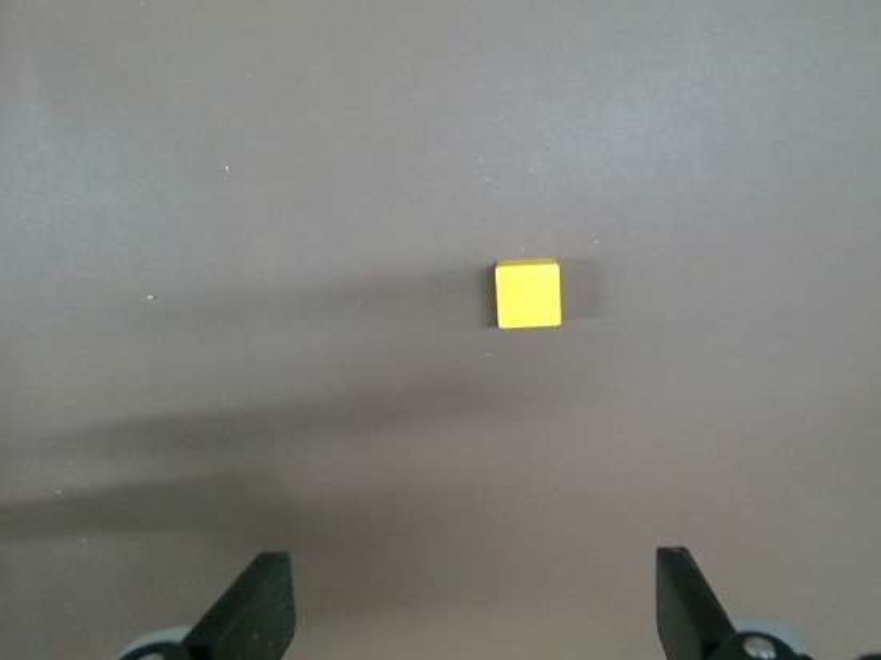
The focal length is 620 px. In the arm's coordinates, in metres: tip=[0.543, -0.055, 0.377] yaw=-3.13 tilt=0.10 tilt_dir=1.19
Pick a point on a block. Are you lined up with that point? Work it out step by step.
Block: pixel (528, 293)
Going straight down, the gripper lands at: (514, 319)
Gap right in the picture ≈ 0.012 m
Gap up in the picture ≈ 0.022 m
Picture right, in the arm's axes = (cos(yaw), sin(yaw)) = (cos(-3.13), sin(-3.13)) = (-1.000, -0.012)
Picture up, in the arm's axes = (-sin(yaw), cos(yaw)) = (0.012, -1.000)
Move = gap right × picture right + gap up × picture up = 0.012 × (-1.000, -0.012) + 0.022 × (0.012, -1.000) = (-0.012, -0.022) m
New position = tip + move = (0.543, -0.055) + (-0.012, -0.022) = (0.531, -0.077) m
Length of the move = √((-0.012)² + (-0.022)²) = 0.025 m
Lined up (within 0.02 m)? 0.025 ≥ 0.02, so no
